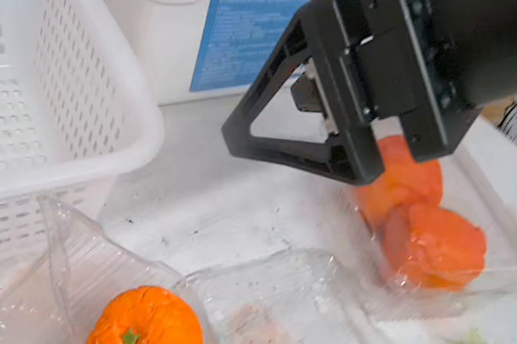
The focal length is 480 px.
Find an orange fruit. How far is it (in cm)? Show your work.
Location: (430, 243)
Endpoints: (430, 288), (437, 206)
Span in pixels = sqrt((437 - 430)**2 + (288 - 206)**2) = 82 px
Real span ~ 6.0 cm
Distance = focal length * real span / span in pixels = 480 * 6.0 / 82 = 35.1 cm
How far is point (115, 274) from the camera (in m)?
0.322
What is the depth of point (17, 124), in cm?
38.3
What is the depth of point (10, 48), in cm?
41.4
